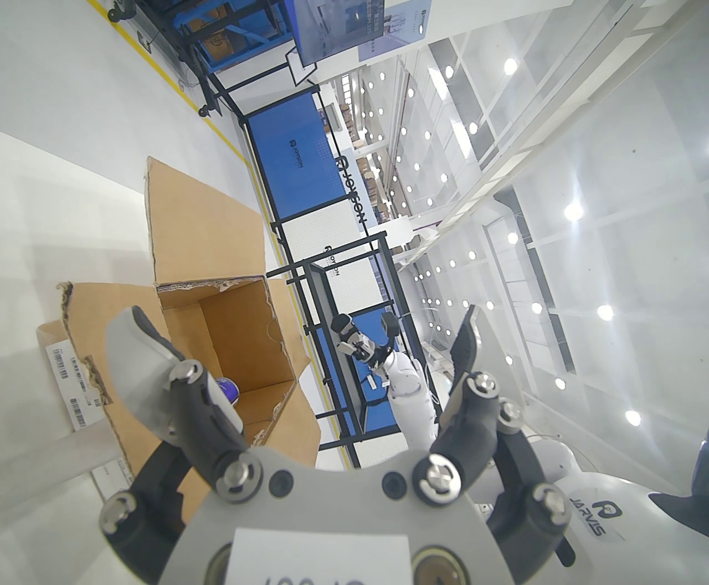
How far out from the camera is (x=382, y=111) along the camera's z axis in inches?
205.39

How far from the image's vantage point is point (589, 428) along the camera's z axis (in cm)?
431.6

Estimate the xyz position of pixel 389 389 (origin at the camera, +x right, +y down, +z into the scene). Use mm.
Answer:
(136, 248, 709)

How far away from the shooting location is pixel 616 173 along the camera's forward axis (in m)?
3.236

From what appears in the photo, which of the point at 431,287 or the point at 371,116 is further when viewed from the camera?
the point at 431,287

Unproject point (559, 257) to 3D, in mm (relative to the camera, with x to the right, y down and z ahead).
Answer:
(3590, -651, 4174)

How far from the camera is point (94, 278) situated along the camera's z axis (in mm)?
357

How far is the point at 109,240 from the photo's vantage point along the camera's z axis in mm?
398

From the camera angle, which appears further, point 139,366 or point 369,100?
point 369,100

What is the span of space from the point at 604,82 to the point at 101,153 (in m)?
5.343

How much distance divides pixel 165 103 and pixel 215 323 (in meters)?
2.189

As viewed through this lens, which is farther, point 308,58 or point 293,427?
point 308,58

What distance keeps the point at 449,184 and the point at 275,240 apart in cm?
387.1

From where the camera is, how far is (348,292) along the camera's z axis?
330.1 centimetres

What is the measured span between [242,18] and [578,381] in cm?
672.1

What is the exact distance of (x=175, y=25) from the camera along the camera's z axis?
1.976 m

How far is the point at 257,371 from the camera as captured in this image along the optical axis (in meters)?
0.555
